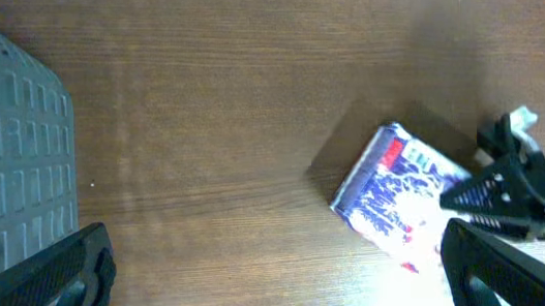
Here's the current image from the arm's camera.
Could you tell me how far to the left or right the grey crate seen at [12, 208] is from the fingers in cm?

left 18.3

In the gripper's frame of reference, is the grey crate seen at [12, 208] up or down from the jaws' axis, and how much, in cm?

down 8.3

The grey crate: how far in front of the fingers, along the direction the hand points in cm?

10.8

